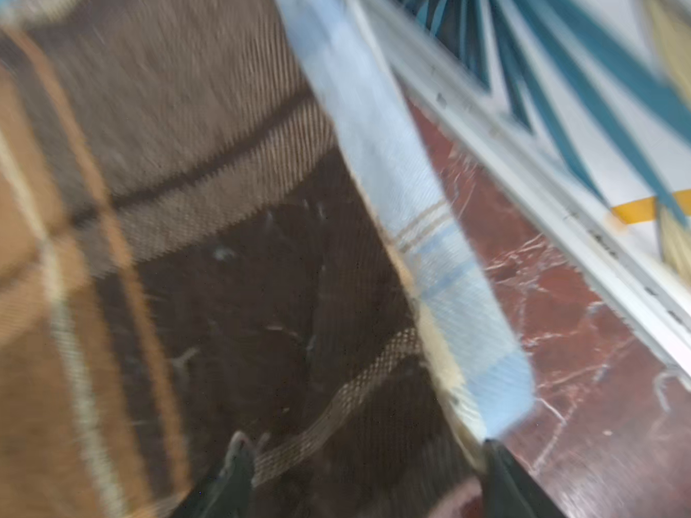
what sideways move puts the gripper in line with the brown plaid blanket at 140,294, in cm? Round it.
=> left: 9
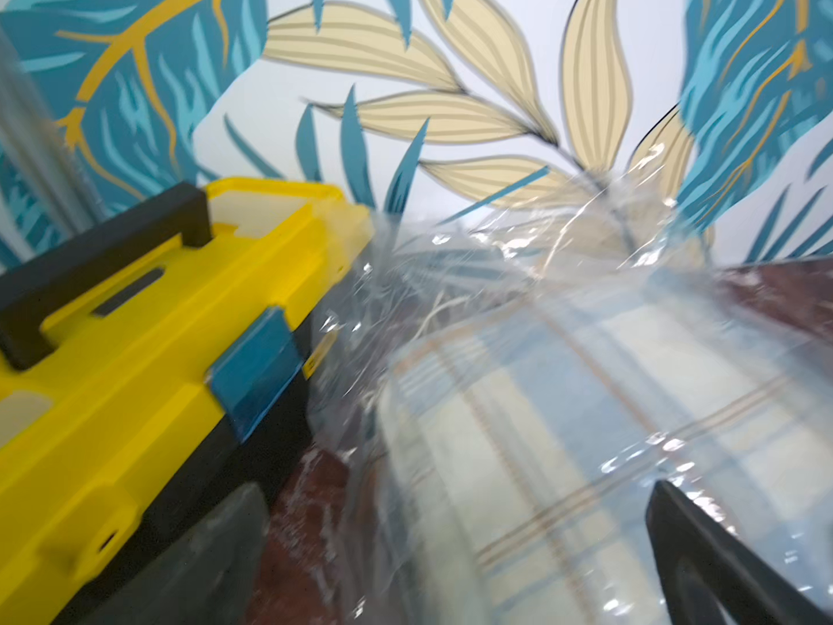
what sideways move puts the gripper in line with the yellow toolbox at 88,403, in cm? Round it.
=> left: 17
